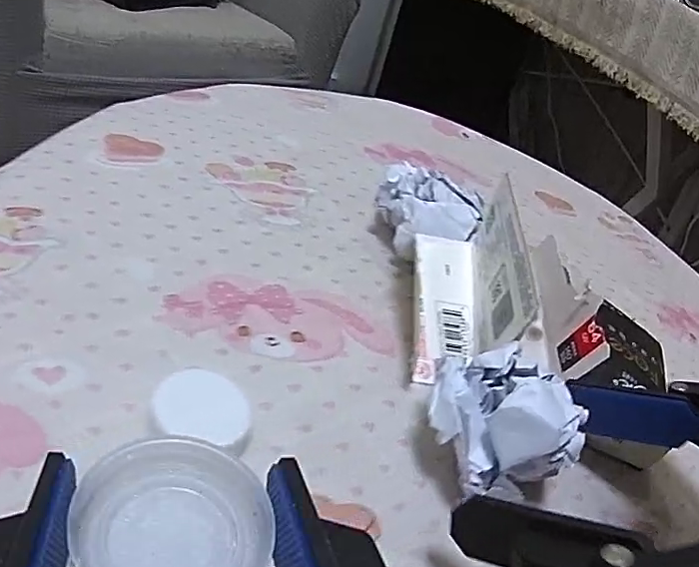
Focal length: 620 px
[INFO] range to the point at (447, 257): 26cm
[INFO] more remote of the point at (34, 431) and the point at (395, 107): The point at (395, 107)
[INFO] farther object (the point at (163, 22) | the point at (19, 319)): The point at (163, 22)
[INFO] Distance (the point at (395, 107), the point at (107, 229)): 29cm
